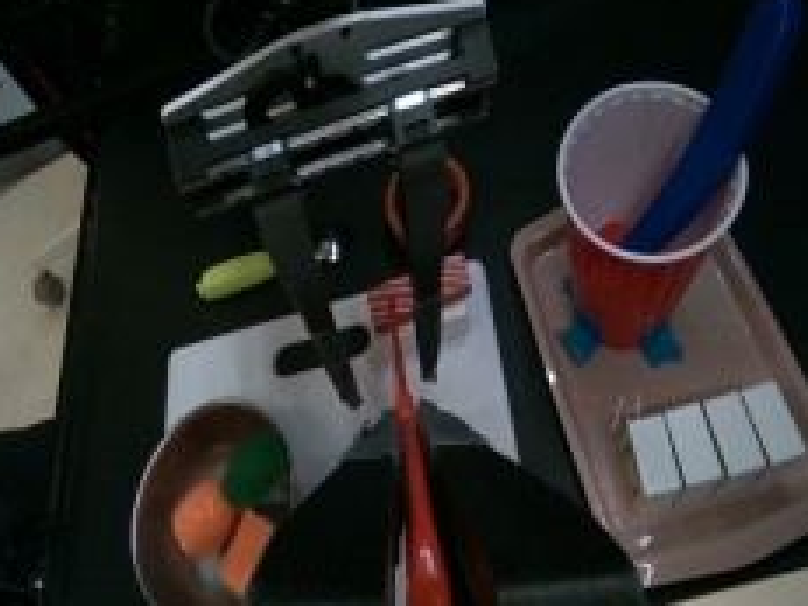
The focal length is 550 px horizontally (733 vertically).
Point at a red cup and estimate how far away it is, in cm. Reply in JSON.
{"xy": [620, 152], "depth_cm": 37.8}
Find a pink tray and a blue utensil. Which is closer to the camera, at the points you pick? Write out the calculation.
Pink tray: pixel (732, 338), depth ≈ 39.4 cm
Blue utensil: pixel (764, 47), depth ≈ 27.8 cm
Compare the depths: 27.8 < 39.4
Answer: blue utensil
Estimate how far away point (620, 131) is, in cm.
36.9
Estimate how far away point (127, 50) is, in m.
0.705
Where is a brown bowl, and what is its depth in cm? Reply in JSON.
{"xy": [204, 439], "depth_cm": 41.9}
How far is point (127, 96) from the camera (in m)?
0.656
